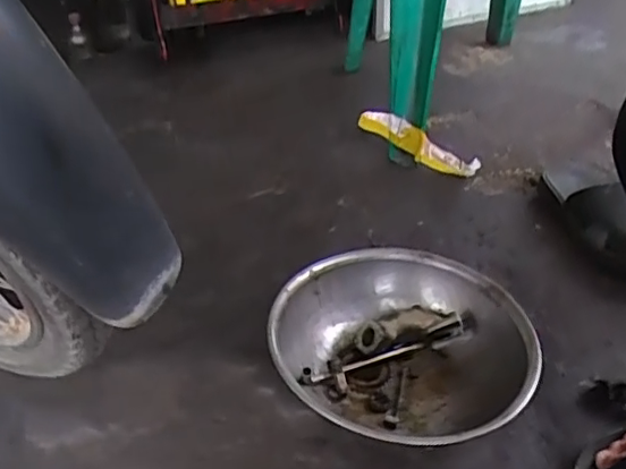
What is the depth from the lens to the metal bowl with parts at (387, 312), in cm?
66.5
